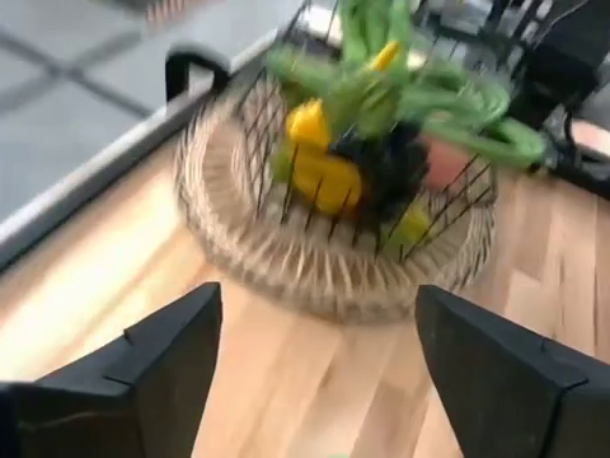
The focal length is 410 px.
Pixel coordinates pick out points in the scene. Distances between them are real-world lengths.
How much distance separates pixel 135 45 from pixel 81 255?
2.042 meters

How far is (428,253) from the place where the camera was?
17.33 inches

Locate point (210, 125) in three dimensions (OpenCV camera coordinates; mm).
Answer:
(-117, -127, 501)

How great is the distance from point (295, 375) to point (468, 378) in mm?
270

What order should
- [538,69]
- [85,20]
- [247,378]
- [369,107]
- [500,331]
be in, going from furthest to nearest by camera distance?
[85,20], [538,69], [247,378], [369,107], [500,331]

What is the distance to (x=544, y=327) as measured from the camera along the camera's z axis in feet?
1.353

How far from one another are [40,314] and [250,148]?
277 mm

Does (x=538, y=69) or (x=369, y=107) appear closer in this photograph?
(x=369, y=107)

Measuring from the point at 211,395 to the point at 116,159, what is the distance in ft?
0.863

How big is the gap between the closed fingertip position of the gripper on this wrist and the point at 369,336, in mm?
276

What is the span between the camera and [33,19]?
202.6 cm

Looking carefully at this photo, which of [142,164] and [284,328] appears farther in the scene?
[142,164]

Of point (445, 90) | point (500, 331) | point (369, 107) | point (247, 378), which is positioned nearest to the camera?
point (500, 331)

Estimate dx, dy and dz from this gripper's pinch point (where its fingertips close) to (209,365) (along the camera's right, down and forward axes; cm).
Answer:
(-2.8, 1.1, -1.7)

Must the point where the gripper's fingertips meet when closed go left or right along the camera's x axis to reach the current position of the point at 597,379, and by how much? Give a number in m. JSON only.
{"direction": "right", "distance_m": 0.037}

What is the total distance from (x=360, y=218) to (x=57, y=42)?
7.142 ft

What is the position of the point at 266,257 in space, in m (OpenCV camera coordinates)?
(-0.038, 0.028, 0.398)

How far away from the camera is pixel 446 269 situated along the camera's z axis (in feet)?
1.417

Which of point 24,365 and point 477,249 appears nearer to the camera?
point 24,365

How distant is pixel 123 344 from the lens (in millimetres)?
69

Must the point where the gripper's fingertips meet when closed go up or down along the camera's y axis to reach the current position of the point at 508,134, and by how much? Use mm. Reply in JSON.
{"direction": "up", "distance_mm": 96}

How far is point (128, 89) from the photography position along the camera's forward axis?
181.6cm

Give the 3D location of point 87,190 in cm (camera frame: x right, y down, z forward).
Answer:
(-21.5, -3.8, 39.7)

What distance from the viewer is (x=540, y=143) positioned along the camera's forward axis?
12.86 inches

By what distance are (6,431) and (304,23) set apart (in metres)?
0.715

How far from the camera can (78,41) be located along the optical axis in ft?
6.500

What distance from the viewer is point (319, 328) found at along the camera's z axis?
1.196 feet
